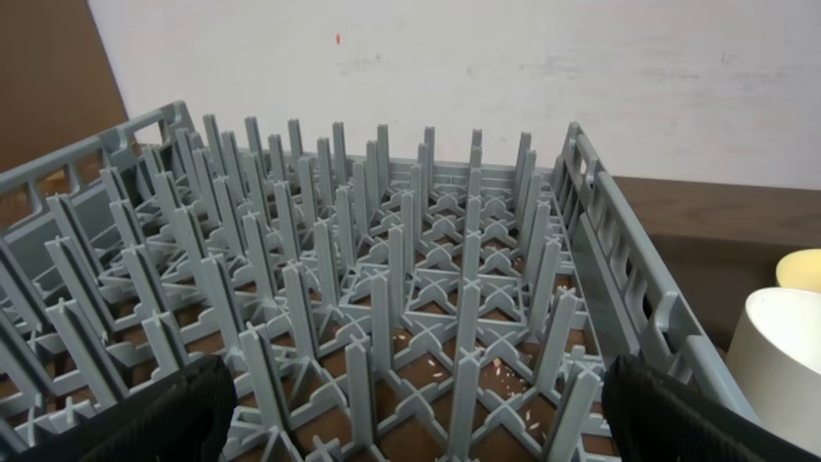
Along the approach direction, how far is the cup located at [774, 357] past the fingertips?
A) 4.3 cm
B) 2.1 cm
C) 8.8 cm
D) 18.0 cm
C) 8.8 cm
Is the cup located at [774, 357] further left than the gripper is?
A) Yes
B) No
B) No
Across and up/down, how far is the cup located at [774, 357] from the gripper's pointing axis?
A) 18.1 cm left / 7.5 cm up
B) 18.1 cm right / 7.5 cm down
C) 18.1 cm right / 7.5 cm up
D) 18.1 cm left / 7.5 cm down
B) 18.1 cm right / 7.5 cm down
